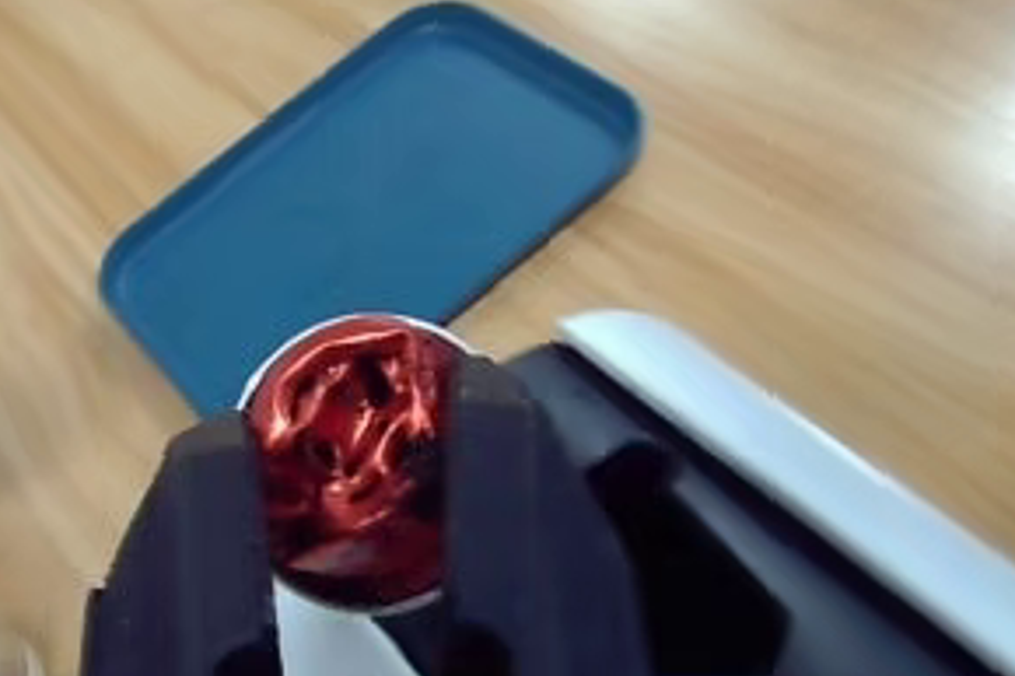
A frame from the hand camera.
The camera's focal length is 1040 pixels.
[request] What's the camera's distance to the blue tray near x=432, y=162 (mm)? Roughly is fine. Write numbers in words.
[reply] four hundred ninety-nine millimetres
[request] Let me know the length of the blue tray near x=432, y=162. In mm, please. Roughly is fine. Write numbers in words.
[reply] two hundred forty-one millimetres
